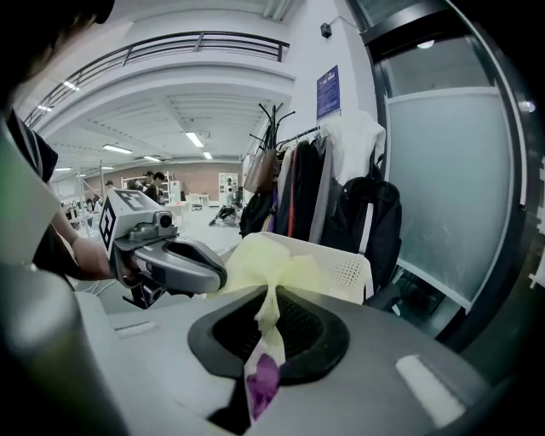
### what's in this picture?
A fisheye view of a pale yellow and purple item in front of the camera, with a handheld device on the left, clothes hanging on a rack behind and a frosted glass panel on the right.

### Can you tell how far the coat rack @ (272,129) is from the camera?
860mm

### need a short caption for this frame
Fisheye wrist-camera view of a gripper workspace in a bright, open indoor space.

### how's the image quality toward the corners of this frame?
The corners are dark and blurred from the wide-angle lens vignetting.

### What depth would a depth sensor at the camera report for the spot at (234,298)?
77mm

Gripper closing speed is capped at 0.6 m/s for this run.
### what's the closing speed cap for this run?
0.6 m/s

